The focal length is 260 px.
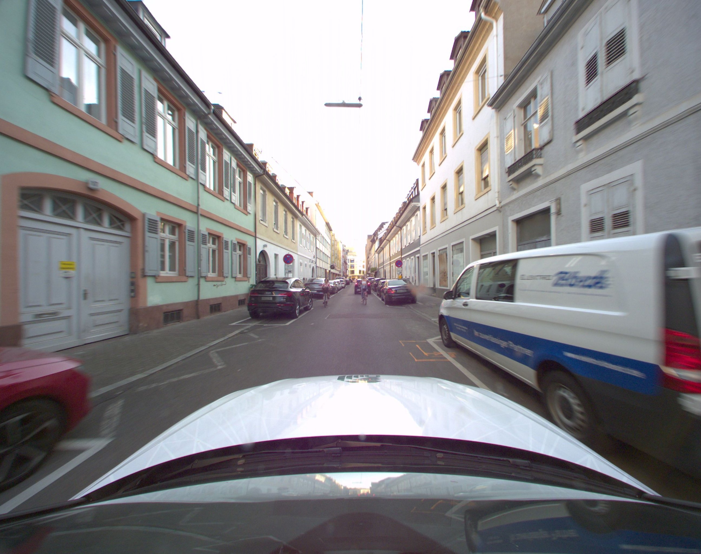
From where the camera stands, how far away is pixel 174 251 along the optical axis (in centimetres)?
915

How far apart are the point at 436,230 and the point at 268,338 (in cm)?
1455

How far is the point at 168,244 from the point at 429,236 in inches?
649

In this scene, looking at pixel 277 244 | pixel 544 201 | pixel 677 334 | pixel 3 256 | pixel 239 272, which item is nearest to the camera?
pixel 677 334

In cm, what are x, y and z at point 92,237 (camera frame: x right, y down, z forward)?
(-624, -88, 623)

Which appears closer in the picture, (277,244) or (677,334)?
(677,334)

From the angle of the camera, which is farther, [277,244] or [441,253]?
[277,244]

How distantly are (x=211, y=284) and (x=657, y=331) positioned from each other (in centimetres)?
1210

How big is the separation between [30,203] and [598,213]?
1186 cm

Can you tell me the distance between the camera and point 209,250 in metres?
11.1

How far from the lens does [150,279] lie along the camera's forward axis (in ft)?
25.1

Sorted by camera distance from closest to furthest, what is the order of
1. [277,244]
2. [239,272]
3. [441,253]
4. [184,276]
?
[184,276] < [239,272] < [441,253] < [277,244]

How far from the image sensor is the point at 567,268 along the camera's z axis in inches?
95.7

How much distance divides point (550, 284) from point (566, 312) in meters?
0.36

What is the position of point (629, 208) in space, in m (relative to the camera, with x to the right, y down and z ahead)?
(5.55, -1.35, 5.31)

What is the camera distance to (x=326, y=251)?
2016 inches

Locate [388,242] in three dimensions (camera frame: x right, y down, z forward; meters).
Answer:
(5.76, -5.62, 45.42)

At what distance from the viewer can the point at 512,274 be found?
316 centimetres

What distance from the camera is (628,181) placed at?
5328mm

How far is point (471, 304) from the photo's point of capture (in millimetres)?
4284

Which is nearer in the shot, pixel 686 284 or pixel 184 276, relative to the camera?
pixel 686 284

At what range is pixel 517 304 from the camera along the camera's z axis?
3051mm

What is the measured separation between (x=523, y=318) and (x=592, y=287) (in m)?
0.86
